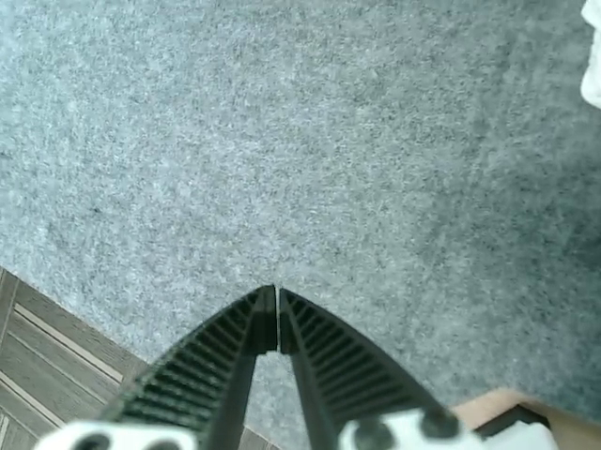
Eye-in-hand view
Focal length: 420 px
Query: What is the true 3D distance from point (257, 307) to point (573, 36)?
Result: Best guess: 189 mm.
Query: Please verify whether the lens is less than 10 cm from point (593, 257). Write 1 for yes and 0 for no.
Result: 0
